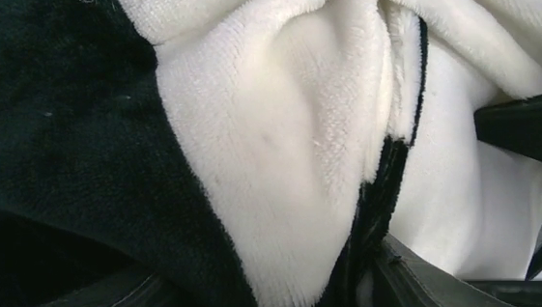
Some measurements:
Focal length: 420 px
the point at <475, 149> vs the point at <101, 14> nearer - the point at <101, 14>
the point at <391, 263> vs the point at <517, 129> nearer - the point at <391, 263>
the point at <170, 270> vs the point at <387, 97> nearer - the point at <170, 270>
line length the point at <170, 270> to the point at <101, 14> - 71 mm
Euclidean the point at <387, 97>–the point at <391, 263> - 50 mm
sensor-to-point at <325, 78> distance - 119 mm
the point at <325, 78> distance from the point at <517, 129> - 120 mm
